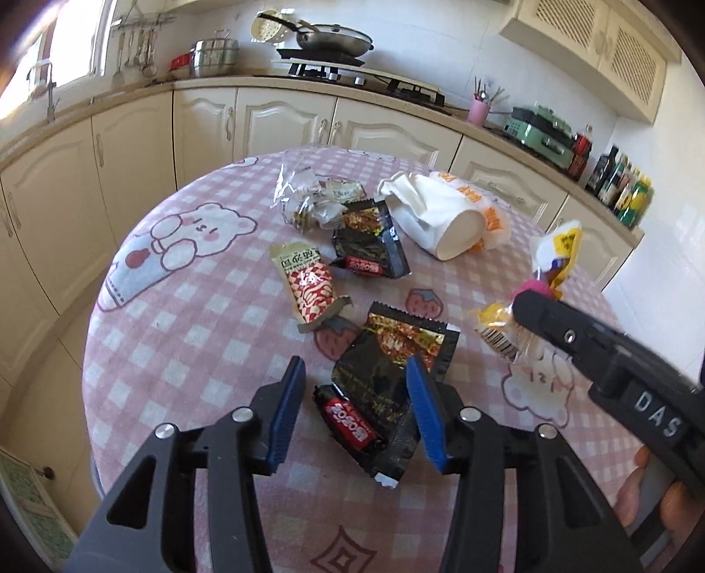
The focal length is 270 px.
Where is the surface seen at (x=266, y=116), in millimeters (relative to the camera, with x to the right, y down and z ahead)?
(-315, -635, 779)

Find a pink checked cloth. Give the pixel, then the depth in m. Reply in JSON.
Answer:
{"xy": [184, 334], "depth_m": 0.122}

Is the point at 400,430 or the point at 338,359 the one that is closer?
the point at 400,430

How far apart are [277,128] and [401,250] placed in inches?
34.83

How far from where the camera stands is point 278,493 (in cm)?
8.4

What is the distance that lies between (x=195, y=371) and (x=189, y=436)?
53mm

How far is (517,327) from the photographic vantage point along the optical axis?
119 mm

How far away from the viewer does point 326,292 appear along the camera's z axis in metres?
0.150

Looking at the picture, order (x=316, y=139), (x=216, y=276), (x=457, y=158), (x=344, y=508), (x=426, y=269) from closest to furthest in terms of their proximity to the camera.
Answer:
(x=344, y=508) < (x=216, y=276) < (x=426, y=269) < (x=457, y=158) < (x=316, y=139)

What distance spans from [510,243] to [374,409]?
0.890 feet

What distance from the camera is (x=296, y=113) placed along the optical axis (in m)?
0.752

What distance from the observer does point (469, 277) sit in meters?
0.213

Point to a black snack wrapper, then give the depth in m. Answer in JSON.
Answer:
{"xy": [388, 388], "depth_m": 0.117}

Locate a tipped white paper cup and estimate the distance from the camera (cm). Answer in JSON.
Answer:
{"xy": [440, 220], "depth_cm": 18.9}

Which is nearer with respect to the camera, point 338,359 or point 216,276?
point 338,359

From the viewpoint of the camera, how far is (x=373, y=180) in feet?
1.019

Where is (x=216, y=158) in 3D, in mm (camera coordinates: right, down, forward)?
(-592, -583, 945)

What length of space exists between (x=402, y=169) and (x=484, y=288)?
243 millimetres

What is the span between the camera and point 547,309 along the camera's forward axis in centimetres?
10.3

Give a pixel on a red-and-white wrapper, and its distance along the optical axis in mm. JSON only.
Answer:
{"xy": [308, 282], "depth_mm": 159}

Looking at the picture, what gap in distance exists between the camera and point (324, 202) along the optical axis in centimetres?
19.9
